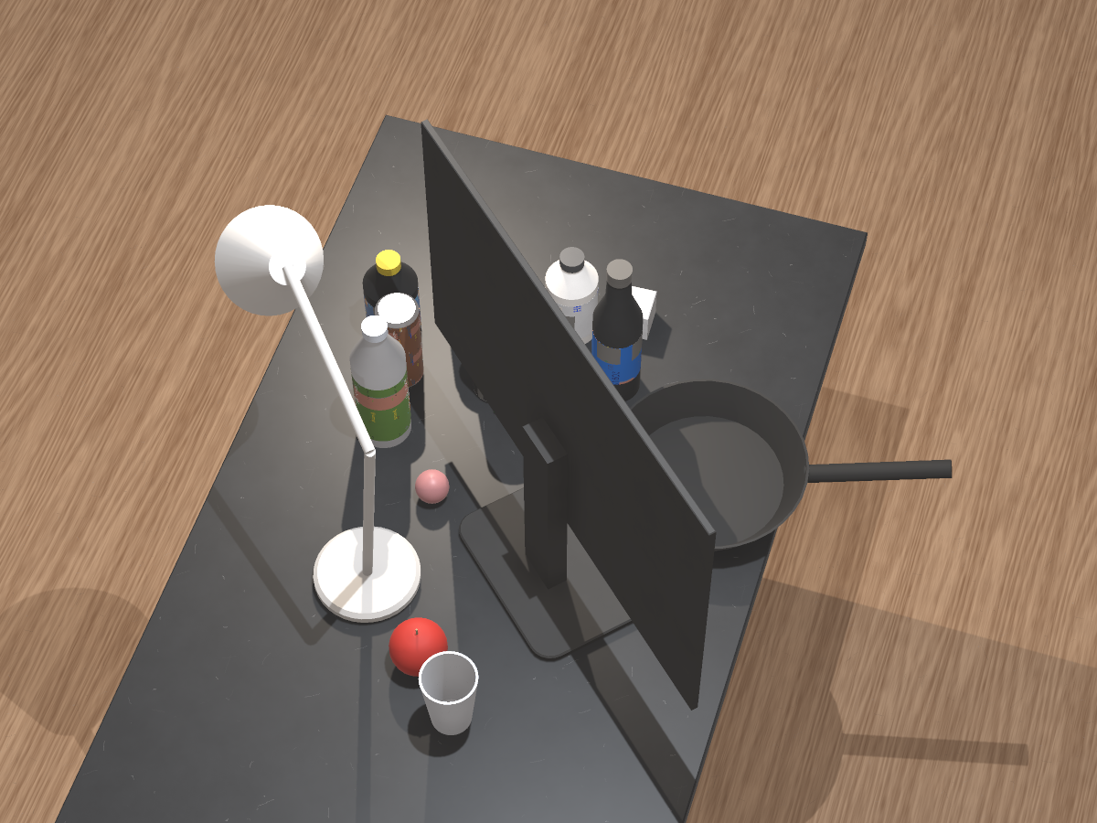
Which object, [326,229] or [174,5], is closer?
[326,229]

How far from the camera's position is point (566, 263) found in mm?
2931

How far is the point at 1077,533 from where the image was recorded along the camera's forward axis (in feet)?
12.48

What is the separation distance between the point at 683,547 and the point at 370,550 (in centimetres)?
50.0

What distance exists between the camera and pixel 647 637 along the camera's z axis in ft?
8.66

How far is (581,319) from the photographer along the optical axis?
2.99m

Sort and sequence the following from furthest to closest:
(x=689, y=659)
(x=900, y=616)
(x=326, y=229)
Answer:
(x=326, y=229) > (x=900, y=616) > (x=689, y=659)

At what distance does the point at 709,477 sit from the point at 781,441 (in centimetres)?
9.8

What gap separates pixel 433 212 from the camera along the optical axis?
2.70m

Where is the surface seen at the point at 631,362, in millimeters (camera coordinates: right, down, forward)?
(99, -59, 2927)

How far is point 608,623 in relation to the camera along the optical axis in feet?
9.21

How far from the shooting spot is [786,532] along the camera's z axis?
3.81m

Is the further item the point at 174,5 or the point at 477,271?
the point at 174,5

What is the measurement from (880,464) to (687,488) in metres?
0.23

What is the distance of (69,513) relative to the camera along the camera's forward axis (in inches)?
150.68

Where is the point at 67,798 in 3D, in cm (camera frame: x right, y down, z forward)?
(-53.3, 42.9, 269.6)

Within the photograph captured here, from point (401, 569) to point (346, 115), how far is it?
161.9cm

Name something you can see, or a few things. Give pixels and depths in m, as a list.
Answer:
- pan (747,456): 2.941 m
- monitor (563,456): 2.614 m
